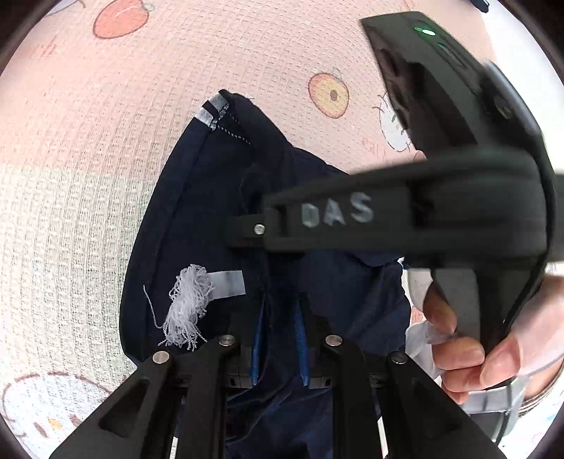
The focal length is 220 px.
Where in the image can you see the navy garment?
(197, 212)

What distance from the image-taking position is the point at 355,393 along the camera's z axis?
48 mm

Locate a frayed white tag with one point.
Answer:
(187, 307)

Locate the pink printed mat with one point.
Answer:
(106, 148)
